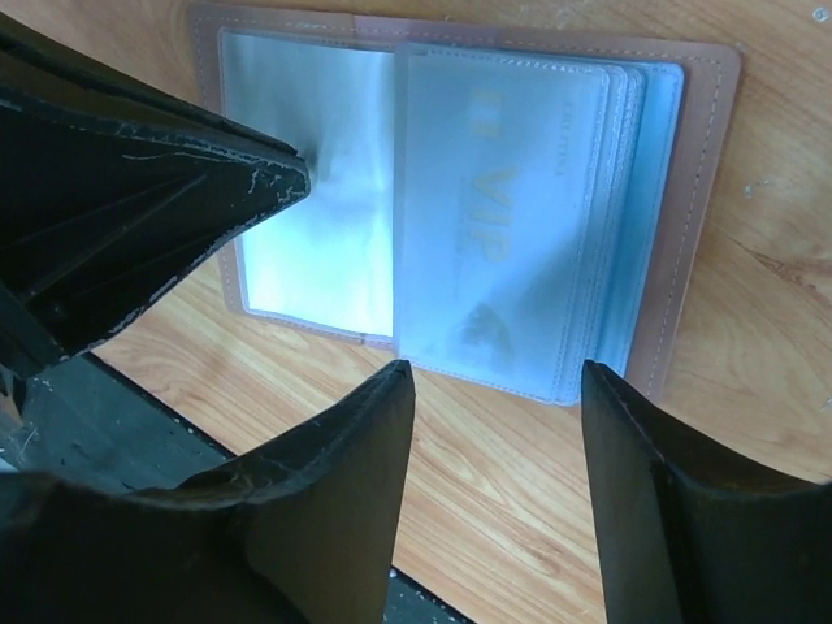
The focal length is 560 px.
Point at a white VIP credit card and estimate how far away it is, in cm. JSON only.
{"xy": [499, 135], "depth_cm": 14.3}
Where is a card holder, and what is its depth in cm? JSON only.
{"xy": [661, 152], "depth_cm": 13.4}
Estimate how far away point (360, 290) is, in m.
0.19
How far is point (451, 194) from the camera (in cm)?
15.5
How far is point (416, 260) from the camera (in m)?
0.17
